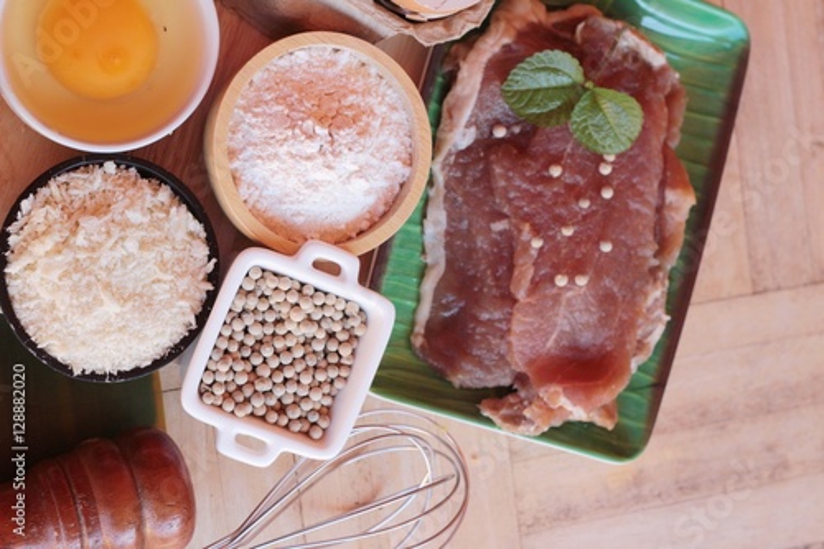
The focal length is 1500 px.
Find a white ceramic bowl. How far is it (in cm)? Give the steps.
Position in the image: (343, 399)
Edges: (239, 460), (345, 251)
Span in the image = √((345 - 239)² + (460 - 251)²) = 234 px
Actual span ≈ 9.2 cm
Distance from the camera = focal length · actual span / span in the image = 1500 · 9.2 / 234 = 59.0 cm
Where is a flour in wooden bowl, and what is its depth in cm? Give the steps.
Position in the image: (320, 144)
Edges: (317, 238), (323, 45)
Span in the image = √((323 - 317)² + (238 - 45)²) = 193 px
Actual span ≈ 7.6 cm
Distance from the camera = focal length · actual span / span in the image = 1500 · 7.6 / 193 = 59.1 cm
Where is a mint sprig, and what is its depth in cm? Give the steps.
Position in the image: (572, 103)
Edges: (511, 71), (638, 134)
Span in the image = √((638 - 511)² + (134 - 71)²) = 142 px
Actual span ≈ 5.8 cm
Distance from the camera = focal length · actual span / span in the image = 1500 · 5.8 / 142 = 61.3 cm
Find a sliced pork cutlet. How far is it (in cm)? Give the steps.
Position in the image: (590, 244)
Edges: (551, 426), (633, 33)
Span in the image = √((633 - 551)² + (426 - 33)²) = 401 px
Actual span ≈ 17.0 cm
Distance from the camera = focal length · actual span / span in the image = 1500 · 17.0 / 401 = 63.6 cm
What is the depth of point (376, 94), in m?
0.60
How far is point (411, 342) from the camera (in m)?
0.65
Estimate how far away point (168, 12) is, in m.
0.59
